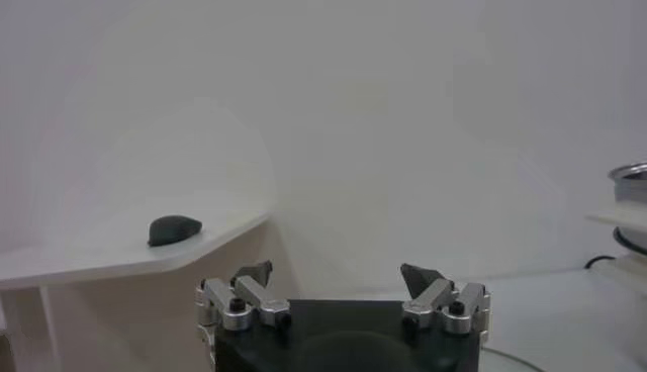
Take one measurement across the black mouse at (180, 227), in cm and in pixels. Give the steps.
True size ≈ 8.1 cm
Edges: (150, 233), (201, 224)
Size in the image = √((201 − 150)² + (233 − 224)²) = 52 px
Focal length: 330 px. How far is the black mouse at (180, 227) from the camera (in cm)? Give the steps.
Depth = focal length × true size / size in the image = 330 × 8.1 / 52 = 51.4 cm
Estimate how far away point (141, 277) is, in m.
0.80
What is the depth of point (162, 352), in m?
0.83
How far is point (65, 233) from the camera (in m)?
0.81
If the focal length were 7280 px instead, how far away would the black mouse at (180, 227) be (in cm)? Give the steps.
Depth = focal length × true size / size in the image = 7280 × 8.1 / 52 = 1134.0 cm
